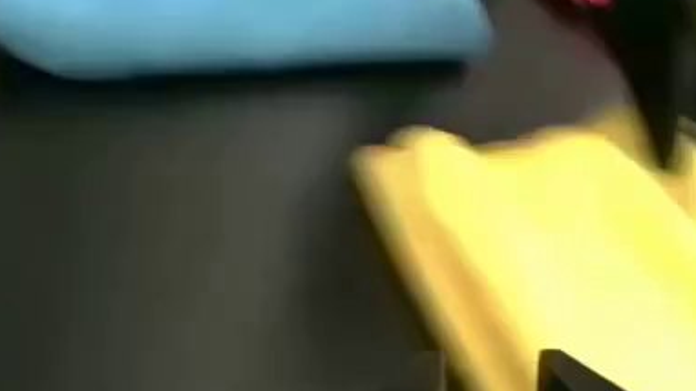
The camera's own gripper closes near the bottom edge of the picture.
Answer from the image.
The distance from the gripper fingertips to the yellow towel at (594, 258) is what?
Something like 11.0 centimeters.

